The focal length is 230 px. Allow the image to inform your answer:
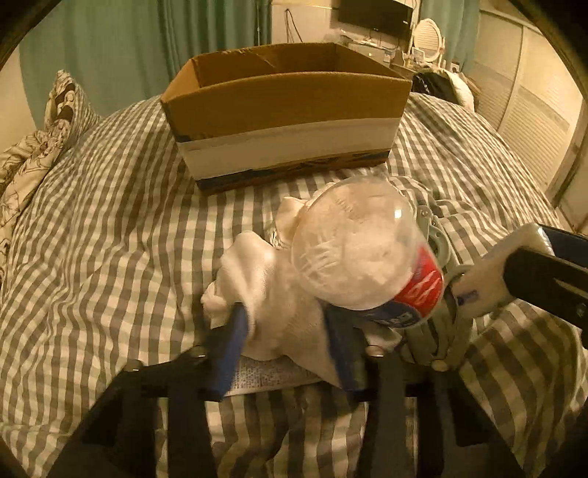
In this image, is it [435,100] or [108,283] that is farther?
[435,100]

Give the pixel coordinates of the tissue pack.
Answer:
(481,279)

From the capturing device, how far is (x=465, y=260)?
5.23 inches

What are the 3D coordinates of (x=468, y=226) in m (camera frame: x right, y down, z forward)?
(0.161, -0.022, 0.149)

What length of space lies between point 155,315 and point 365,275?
0.151 metres

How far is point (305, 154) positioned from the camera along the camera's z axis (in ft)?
0.641

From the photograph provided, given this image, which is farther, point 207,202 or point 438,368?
point 207,202

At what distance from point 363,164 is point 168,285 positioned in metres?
0.228

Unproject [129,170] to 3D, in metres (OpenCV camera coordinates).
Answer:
(-0.203, -0.106, 0.232)

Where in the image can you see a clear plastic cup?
(360,257)

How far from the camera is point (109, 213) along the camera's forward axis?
0.646 ft

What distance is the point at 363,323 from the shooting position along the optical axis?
0.099 meters

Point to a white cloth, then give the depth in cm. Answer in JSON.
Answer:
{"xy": [279, 305], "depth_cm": 11.2}

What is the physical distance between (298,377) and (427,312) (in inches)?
3.36

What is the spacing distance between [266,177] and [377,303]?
16.3cm

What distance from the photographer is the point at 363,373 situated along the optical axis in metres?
0.067

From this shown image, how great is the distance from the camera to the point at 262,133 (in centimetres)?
16.5

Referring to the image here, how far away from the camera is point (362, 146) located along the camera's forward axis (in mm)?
201

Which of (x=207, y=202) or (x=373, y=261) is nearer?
(x=373, y=261)

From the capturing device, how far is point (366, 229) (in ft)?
0.287
